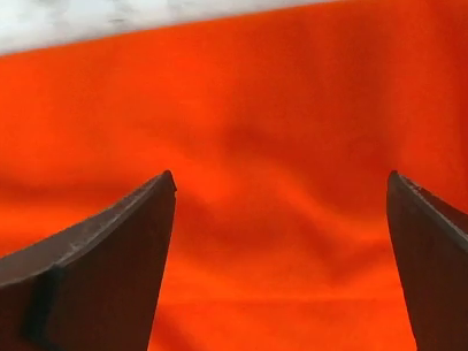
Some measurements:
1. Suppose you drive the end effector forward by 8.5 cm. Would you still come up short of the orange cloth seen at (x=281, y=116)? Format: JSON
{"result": false}
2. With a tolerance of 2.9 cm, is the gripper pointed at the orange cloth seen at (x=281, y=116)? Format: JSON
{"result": true}
